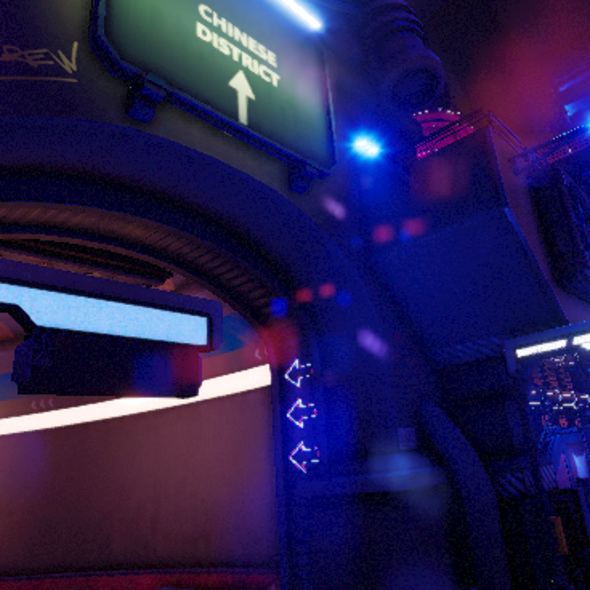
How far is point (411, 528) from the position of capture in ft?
46.7

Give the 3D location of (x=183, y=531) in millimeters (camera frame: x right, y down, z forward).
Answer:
(-4331, 9478, 21958)

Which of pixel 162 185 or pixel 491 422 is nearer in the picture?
pixel 162 185

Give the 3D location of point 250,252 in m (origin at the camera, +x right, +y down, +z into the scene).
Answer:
(-1.35, -1.43, 17.01)

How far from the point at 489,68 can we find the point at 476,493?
3007 inches

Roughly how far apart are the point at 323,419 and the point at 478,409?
5.45 m

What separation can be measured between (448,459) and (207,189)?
10842 millimetres

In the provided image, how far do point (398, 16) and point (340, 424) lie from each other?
583 inches

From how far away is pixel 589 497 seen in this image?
30.6 metres

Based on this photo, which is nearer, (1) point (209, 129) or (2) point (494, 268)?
(1) point (209, 129)

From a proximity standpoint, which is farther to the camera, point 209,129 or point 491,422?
point 491,422

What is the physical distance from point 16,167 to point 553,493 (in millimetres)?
18398

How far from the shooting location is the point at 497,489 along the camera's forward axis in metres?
16.3

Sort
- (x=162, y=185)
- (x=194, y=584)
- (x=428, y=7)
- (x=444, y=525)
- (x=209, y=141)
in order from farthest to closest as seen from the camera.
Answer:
(x=428, y=7) > (x=194, y=584) > (x=444, y=525) > (x=162, y=185) > (x=209, y=141)

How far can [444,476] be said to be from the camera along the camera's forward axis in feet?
51.0

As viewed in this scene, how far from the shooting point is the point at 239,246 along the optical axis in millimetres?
16719

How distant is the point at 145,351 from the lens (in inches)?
319

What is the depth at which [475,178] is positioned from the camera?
14.7 metres

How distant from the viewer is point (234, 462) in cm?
2112

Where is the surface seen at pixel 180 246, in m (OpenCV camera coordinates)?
(-3.53, -1.60, 16.73)

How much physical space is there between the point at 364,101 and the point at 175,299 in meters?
14.5

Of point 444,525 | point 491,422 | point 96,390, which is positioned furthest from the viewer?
point 491,422

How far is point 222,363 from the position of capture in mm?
21998
